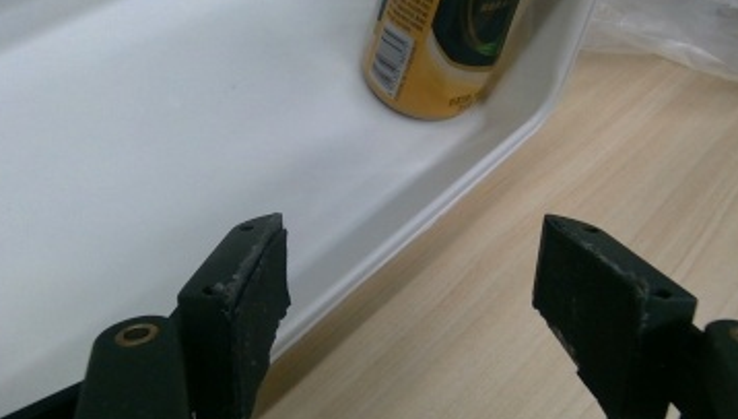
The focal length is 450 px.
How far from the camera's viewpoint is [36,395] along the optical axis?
147 millimetres

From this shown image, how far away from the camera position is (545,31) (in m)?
0.167

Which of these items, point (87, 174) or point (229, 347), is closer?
point (229, 347)

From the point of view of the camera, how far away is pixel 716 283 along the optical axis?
193mm

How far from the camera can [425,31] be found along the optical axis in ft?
0.548

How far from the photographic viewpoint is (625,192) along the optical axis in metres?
0.207

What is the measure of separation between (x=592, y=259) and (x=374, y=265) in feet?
0.273

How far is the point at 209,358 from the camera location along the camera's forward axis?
0.069 meters

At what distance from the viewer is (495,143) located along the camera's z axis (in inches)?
7.25

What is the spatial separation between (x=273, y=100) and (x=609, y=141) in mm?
163

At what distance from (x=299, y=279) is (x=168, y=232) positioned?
0.055 m

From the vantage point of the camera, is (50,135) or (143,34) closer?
(50,135)

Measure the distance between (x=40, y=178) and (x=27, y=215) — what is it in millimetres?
16

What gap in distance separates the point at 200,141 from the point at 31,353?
0.099 metres

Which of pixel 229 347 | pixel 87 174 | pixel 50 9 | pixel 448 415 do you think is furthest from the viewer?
pixel 50 9

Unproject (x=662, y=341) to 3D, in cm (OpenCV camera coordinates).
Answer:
(4.6, 2.1, 6.8)

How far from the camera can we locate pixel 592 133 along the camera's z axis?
0.220m

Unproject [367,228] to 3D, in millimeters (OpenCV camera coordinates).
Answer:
(0, 8, 182)

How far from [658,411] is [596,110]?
189mm

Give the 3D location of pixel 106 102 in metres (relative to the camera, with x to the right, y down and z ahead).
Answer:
(-0.114, -0.047, 0.196)

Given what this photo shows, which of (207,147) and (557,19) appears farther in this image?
(207,147)

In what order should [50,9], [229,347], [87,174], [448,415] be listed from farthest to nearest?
[50,9] → [87,174] → [448,415] → [229,347]

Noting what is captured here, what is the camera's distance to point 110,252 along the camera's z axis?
169 mm
